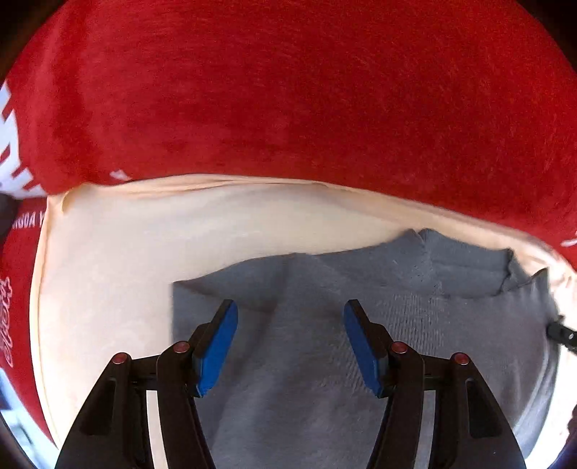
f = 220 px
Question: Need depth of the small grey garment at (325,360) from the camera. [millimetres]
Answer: 121

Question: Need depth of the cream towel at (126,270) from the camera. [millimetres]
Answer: 160

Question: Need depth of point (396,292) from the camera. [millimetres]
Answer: 142

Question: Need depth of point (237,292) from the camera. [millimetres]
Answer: 148

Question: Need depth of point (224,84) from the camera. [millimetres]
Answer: 86

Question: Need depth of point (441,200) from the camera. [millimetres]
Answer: 152

